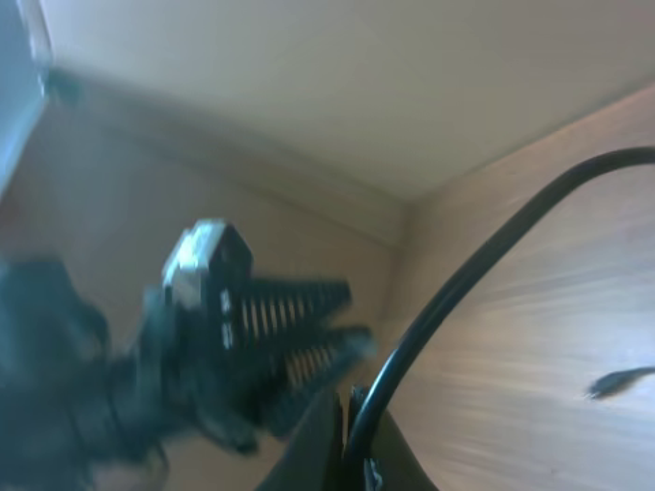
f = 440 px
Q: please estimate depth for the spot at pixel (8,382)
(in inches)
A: approximately 9 in
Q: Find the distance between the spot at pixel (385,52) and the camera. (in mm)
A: approximately 619 mm
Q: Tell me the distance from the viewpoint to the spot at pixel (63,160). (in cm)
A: approximately 84 cm
